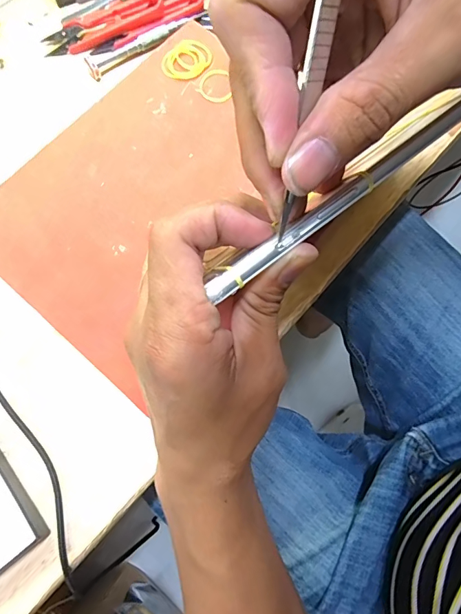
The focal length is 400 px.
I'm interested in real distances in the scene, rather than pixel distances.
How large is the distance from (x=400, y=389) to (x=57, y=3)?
0.489m

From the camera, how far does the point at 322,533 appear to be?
35.3cm

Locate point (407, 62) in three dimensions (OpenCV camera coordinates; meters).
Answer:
(0.050, -0.069, 0.113)

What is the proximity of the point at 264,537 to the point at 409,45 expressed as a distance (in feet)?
0.722

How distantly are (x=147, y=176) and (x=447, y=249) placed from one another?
321mm

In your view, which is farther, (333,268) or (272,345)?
(333,268)

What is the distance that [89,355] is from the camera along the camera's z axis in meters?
0.252

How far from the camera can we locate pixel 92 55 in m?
0.315

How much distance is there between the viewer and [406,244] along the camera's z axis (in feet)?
1.371

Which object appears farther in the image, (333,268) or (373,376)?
(373,376)

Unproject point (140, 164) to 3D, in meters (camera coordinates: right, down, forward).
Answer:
(-0.065, -0.102, 0.286)

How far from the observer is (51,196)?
0.278m

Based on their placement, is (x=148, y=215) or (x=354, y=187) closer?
(x=354, y=187)

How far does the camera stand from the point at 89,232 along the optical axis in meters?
0.272

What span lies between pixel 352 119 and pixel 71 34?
30.4 cm

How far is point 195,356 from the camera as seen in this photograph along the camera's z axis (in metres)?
0.143

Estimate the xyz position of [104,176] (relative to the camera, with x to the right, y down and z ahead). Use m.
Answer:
(-0.089, -0.093, 0.283)

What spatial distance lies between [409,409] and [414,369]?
4.8cm

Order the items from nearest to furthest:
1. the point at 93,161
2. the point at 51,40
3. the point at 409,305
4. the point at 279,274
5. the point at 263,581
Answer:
the point at 279,274 → the point at 263,581 → the point at 93,161 → the point at 51,40 → the point at 409,305

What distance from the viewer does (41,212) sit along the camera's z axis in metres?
0.274

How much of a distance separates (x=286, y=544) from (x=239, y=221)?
30.4cm

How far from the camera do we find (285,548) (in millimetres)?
342

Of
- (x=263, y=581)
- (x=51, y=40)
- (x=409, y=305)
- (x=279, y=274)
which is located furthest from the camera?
(x=409, y=305)
